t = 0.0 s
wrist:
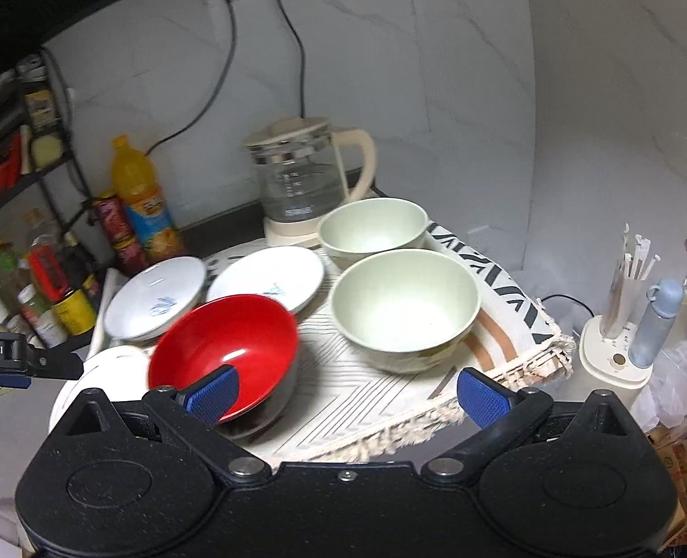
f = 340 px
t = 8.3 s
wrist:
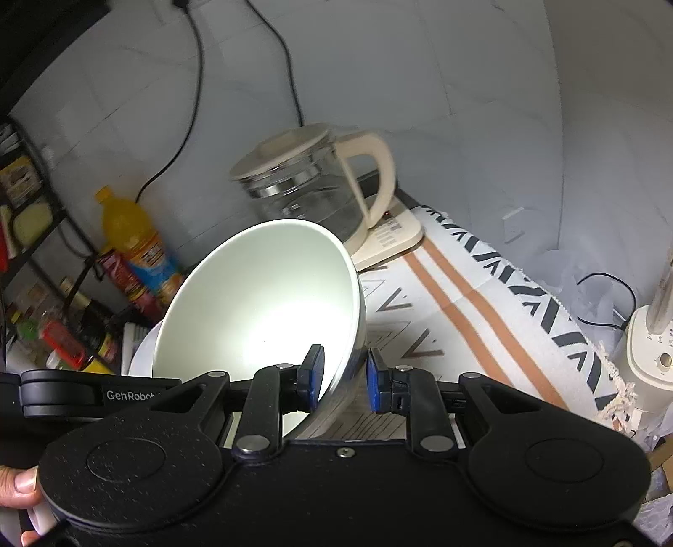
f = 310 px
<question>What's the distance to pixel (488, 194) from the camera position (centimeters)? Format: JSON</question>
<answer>{"result_cm": 69.4}</answer>
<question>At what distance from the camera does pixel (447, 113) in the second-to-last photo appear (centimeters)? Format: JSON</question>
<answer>{"result_cm": 71.2}</answer>
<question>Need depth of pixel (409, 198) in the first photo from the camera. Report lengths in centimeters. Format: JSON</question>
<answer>{"result_cm": 80.7}</answer>
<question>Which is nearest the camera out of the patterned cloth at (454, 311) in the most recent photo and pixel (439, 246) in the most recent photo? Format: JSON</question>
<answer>{"result": "patterned cloth at (454, 311) in the most recent photo"}</answer>
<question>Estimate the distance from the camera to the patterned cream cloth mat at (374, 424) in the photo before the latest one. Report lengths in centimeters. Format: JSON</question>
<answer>{"result_cm": 30.5}</answer>
